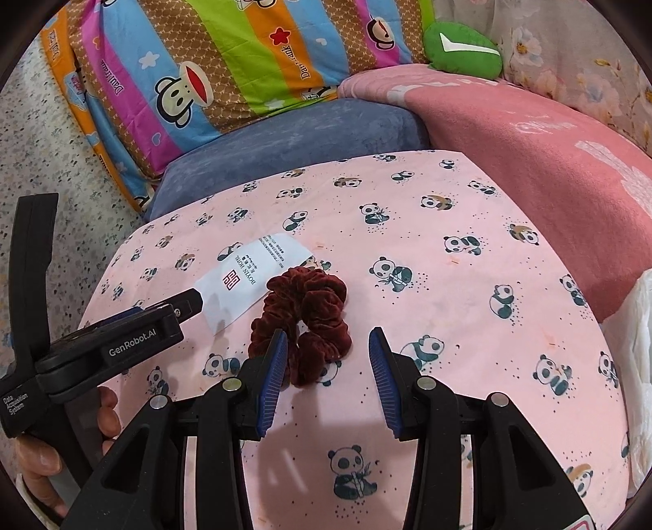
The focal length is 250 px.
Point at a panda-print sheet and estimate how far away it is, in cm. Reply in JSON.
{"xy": [438, 260], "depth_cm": 19.9}
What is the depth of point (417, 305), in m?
0.18
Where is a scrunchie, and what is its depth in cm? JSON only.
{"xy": [309, 295], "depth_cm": 17.0}
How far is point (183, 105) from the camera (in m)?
0.57
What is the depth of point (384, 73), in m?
0.67
